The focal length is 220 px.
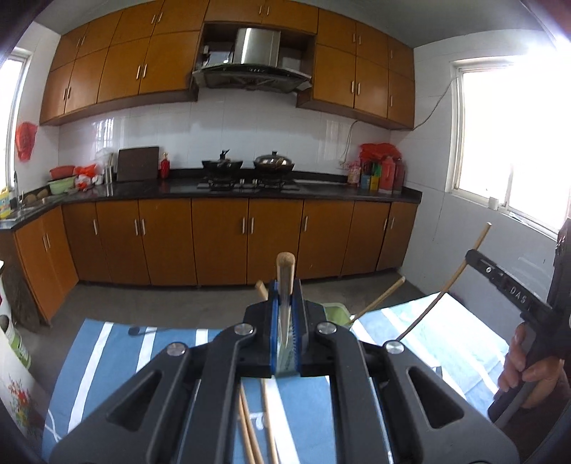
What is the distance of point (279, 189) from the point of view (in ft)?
4.876

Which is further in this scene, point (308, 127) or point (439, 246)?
point (308, 127)

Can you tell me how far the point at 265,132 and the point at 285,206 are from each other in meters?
0.766

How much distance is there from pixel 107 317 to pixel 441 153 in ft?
9.330

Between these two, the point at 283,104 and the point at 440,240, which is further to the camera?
the point at 283,104

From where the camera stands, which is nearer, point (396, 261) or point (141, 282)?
point (141, 282)

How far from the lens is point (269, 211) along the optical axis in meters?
1.423

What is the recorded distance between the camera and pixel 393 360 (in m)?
0.059

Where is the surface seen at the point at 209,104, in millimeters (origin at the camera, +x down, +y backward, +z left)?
(-1074, -1528, 630)

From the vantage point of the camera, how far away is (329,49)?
1251mm

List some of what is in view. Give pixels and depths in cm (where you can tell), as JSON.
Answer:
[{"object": "pale green container", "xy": [335, 311], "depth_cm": 38.2}, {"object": "chopstick", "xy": [284, 282]}]

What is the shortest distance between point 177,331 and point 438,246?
1.907 meters

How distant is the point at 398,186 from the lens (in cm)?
186.1

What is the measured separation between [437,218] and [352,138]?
3.634 feet

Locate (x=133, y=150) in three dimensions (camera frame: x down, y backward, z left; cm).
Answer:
(-69.7, -143.3, 127.6)

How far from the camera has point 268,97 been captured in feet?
5.346

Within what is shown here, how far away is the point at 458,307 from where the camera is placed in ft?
1.879

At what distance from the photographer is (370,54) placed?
1.323 meters
